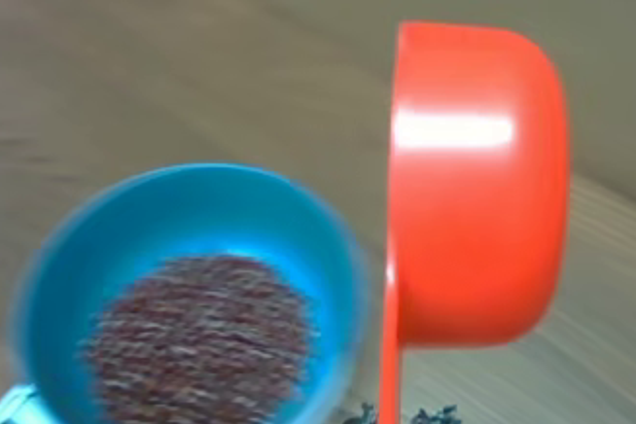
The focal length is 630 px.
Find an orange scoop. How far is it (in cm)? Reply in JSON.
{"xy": [481, 144], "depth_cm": 9.6}
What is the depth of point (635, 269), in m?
0.472
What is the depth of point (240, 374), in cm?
34.9
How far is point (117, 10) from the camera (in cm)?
59.6
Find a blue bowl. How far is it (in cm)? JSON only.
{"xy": [187, 209], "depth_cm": 37.0}
